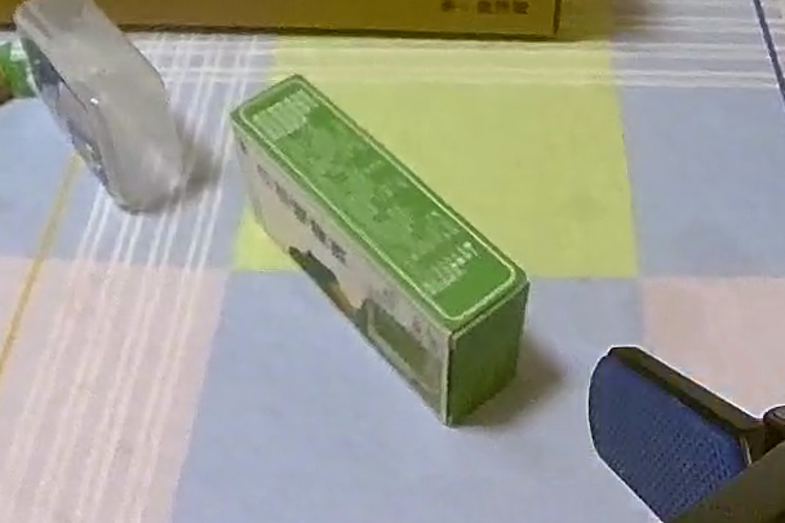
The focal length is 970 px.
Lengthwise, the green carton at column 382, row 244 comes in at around 13 centimeters.
